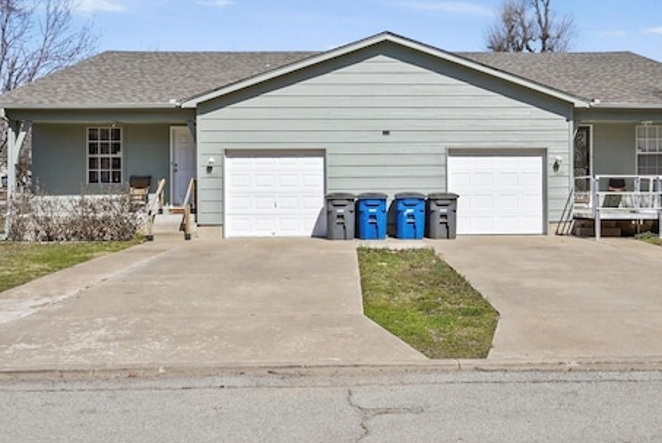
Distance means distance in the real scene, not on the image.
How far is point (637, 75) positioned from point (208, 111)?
11991 millimetres

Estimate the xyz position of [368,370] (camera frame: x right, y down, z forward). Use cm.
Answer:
(32, 125, 672)

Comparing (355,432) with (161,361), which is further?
(161,361)

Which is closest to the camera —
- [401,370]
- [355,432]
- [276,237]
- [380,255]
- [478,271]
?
[355,432]

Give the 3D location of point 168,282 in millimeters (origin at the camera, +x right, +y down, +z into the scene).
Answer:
(-2325, 877, 11626)

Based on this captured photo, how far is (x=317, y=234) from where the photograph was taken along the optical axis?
62.7 feet

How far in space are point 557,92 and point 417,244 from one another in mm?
5168

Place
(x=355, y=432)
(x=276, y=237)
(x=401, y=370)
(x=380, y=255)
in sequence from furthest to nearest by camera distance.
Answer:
1. (x=276, y=237)
2. (x=380, y=255)
3. (x=401, y=370)
4. (x=355, y=432)

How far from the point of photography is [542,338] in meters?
7.64

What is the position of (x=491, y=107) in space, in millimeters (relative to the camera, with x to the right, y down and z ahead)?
(3873, -2744, 18883)

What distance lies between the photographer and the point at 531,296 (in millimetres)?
10133

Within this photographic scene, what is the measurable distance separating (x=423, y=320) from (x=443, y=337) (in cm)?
78

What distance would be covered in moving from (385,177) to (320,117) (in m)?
2.10

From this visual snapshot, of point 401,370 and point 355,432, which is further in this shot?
point 401,370

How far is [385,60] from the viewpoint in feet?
61.8

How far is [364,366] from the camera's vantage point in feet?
22.2

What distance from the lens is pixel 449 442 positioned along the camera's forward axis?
4977 mm

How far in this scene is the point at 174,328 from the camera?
841 cm

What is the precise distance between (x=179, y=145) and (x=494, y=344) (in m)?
15.0

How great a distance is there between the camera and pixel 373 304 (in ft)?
31.6

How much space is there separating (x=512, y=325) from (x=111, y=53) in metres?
19.2

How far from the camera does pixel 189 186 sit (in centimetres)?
2008

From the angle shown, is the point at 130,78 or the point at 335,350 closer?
the point at 335,350
